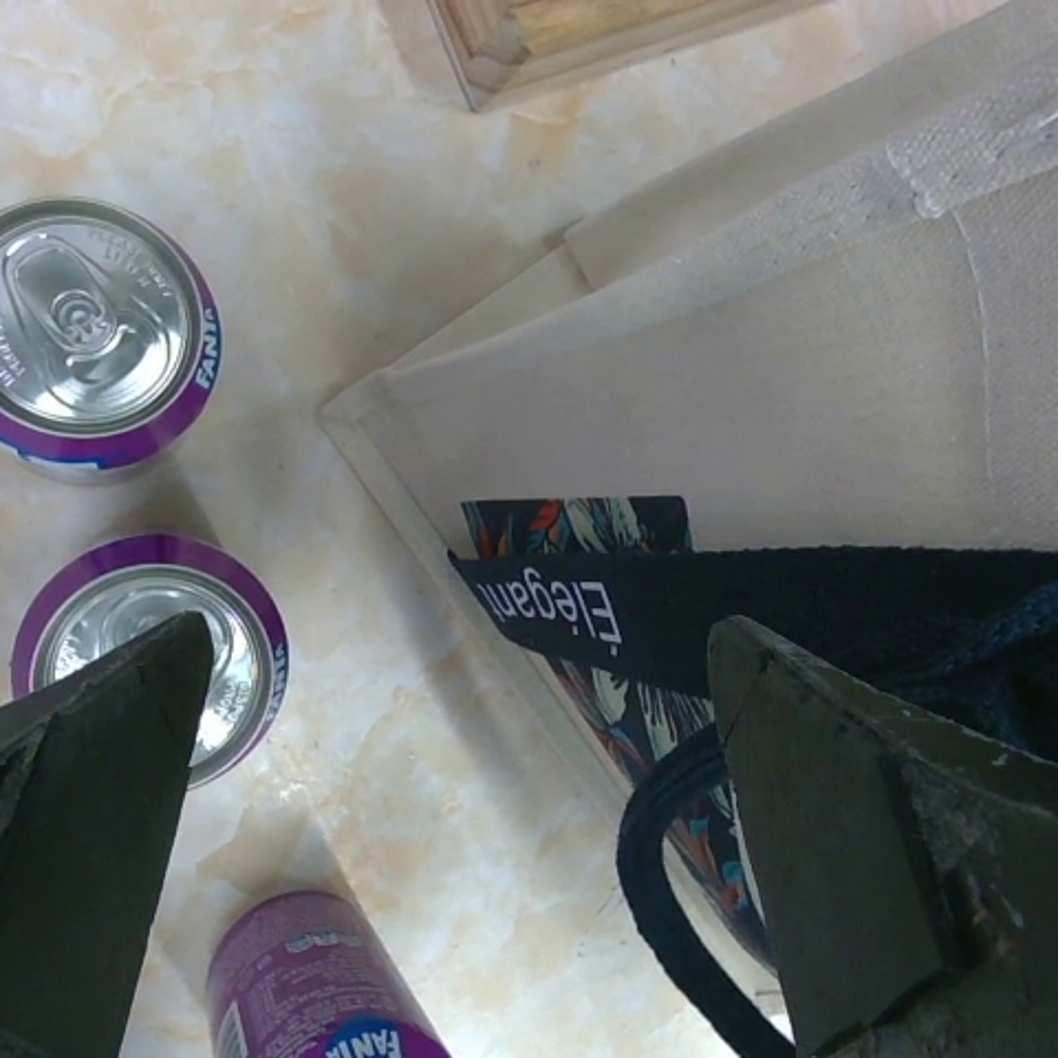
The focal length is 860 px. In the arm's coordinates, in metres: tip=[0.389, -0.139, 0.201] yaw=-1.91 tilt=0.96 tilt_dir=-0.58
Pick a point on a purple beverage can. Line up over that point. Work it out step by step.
Purple beverage can: at (303, 979)
Going straight down, the gripper lands at: (312, 603)
Error right in the image ≈ -0.011 m
Error up in the image ≈ -0.110 m
Image right, in the arm's axes = (cos(yaw), sin(yaw)) = (cos(-1.91), sin(-1.91)) = (-0.333, -0.943)
Image up, in the arm's axes = (-sin(yaw), cos(yaw)) = (0.943, -0.333)
Move = error right × image right + error up × image up = -0.011 × (-0.333, -0.943) + (-0.110) × (0.943, -0.333) = (-0.100, 0.047) m
New position = tip + move = (0.389, -0.139) + (-0.100, 0.047) = (0.289, -0.092) m
Length of the move = √((-0.100)² + 0.047²) = 0.110 m
Lined up already (within 0.02 m)? 0.110 ≥ 0.02, so no
